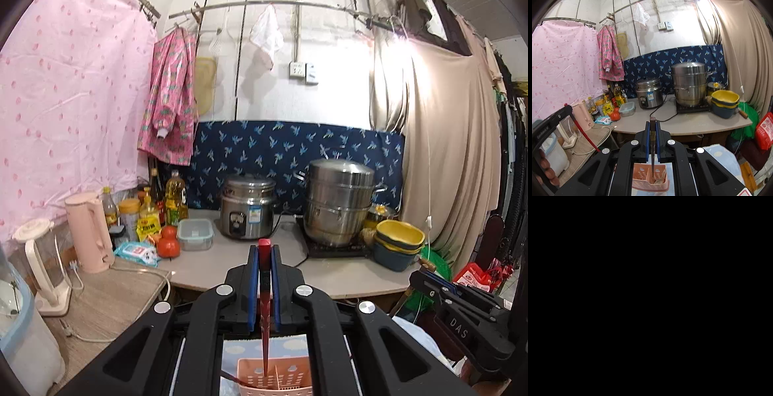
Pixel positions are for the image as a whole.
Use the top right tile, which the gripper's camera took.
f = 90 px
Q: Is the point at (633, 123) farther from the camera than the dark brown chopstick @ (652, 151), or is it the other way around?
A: The point at (633, 123).
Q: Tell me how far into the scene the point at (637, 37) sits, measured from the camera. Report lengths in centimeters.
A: Roughly 95.8 centimeters.
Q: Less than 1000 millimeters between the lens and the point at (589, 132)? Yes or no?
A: Yes.
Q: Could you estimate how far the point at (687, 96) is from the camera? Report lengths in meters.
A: Roughly 0.636 meters.
